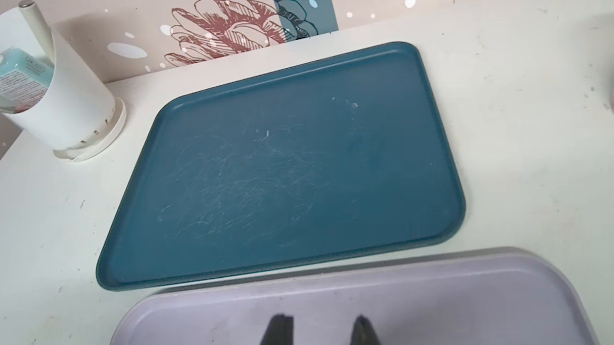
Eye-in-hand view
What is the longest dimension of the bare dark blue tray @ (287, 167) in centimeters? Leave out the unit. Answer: 38
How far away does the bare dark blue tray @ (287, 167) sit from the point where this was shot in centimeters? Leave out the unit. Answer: 40
